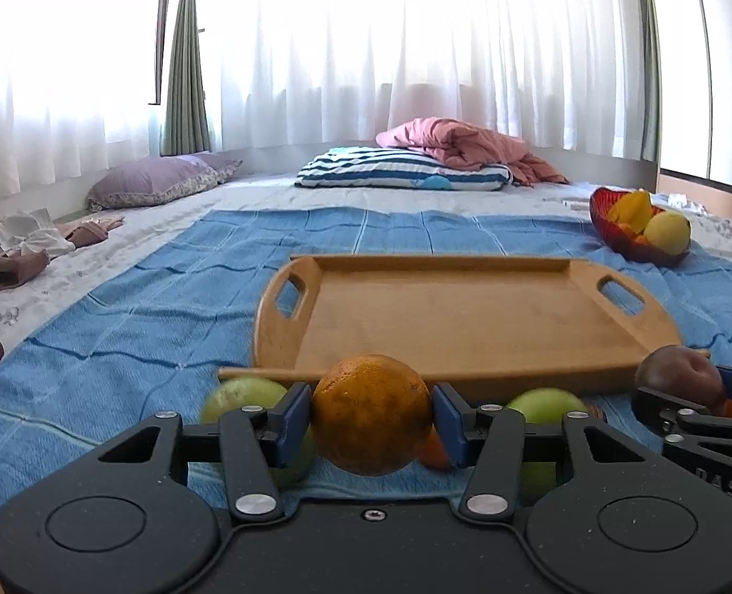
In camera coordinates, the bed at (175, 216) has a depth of 86 cm.
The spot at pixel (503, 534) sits 5 cm from the camera.
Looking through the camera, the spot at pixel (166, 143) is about 147 cm away.
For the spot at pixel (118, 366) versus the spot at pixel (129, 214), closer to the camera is the spot at pixel (118, 366).
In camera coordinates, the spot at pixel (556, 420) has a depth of 16 cm.
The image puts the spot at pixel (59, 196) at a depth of 98 cm.
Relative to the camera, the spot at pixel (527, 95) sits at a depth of 154 cm.
